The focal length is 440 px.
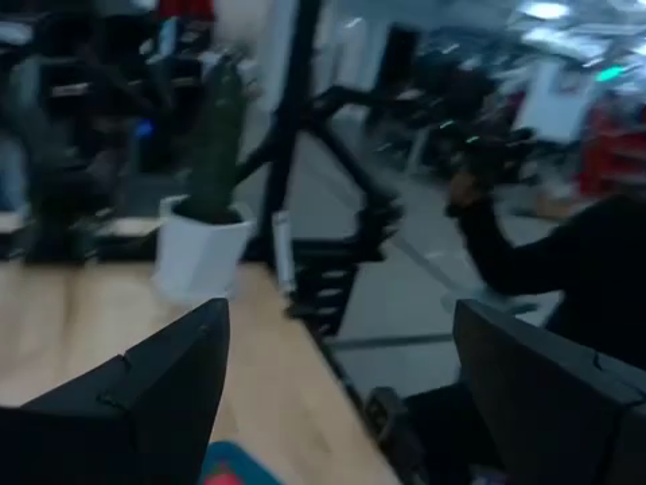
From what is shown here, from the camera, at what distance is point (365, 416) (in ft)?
1.74

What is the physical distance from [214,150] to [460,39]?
209.85 inches

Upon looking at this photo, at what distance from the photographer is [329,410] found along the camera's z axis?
54.0cm

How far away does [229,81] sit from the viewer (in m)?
0.59

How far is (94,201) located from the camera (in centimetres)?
67.7

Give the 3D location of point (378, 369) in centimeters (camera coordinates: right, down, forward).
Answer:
(27.1, 62.4, 214.3)

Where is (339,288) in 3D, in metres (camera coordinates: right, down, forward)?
(0.035, 0.101, 0.944)

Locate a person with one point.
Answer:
(582, 231)

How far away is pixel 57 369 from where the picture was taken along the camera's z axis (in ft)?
1.64

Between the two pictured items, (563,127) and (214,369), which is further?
(563,127)

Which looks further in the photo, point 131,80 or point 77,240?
point 77,240

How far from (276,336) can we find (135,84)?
0.39 metres

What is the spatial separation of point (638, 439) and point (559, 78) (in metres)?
5.42

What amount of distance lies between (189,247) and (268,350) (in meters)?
0.19

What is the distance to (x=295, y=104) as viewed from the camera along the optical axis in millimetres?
739

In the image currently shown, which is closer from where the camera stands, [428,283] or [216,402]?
[216,402]

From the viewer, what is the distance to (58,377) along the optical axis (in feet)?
1.61

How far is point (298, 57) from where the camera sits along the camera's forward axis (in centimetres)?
70.6
